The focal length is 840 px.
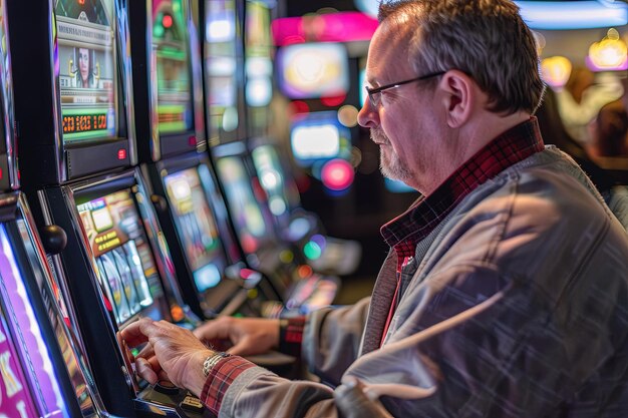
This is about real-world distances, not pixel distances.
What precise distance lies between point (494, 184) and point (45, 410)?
1055mm

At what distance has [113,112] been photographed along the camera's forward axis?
261cm

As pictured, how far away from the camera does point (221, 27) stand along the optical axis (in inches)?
159

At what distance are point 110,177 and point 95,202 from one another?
13 centimetres

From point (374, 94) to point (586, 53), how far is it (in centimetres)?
742

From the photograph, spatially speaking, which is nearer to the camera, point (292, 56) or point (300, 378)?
point (300, 378)

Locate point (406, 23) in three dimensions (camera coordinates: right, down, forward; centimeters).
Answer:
(19, -38, 172)

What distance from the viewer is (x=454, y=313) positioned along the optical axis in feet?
4.82

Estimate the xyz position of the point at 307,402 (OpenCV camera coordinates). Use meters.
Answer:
(-0.01, 0.36, 1.56)

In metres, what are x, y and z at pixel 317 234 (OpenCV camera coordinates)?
(0.02, 0.16, 5.25)

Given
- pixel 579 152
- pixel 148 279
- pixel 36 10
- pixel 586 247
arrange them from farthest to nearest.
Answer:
pixel 579 152 → pixel 148 279 → pixel 36 10 → pixel 586 247

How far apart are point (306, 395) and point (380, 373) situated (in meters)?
0.17

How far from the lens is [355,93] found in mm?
6926

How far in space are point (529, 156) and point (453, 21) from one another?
31 centimetres

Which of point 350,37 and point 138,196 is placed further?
point 350,37

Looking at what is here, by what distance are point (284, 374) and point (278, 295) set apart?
1.38 meters

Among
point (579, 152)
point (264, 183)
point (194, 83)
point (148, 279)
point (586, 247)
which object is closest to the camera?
point (586, 247)

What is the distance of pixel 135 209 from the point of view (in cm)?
276

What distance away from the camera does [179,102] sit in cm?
332

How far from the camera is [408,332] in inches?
59.0

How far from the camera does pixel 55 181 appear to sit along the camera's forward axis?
86.4 inches

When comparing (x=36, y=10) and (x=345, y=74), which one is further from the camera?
(x=345, y=74)

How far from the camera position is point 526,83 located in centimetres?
171
